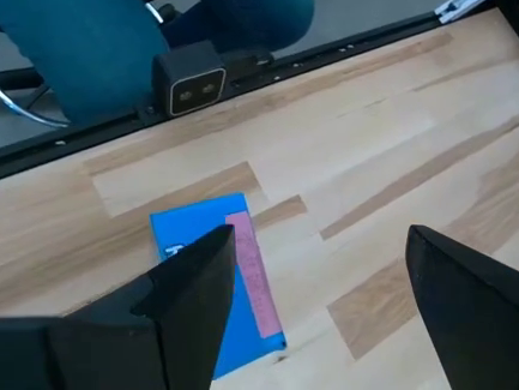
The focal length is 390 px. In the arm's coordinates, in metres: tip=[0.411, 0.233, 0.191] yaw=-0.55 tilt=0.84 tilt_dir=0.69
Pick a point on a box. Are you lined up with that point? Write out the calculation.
Box: pixel (240, 328)
Where the gripper would land, going straight down: (258, 280)
Offset right in the image ≈ -0.007 m
Offset up in the image ≈ -0.019 m
Image right, in the arm's axes = (cos(yaw), sin(yaw)) = (cos(-0.55), sin(-0.55)) = (0.853, -0.523)
Image up, in the arm's axes = (-sin(yaw), cos(yaw)) = (0.523, 0.853)
Move = offset right × image right + offset up × image up = -0.007 × (0.853, -0.523) + (-0.019) × (0.523, 0.853) = (-0.016, -0.013) m
Target = tip + move = (0.411, 0.233) + (-0.016, -0.013) = (0.395, 0.220) m
Length of the move = √((-0.016)² + (-0.013)²) = 0.021 m
Lined up (within 0.02 m)? 0.021 ≥ 0.02, so no
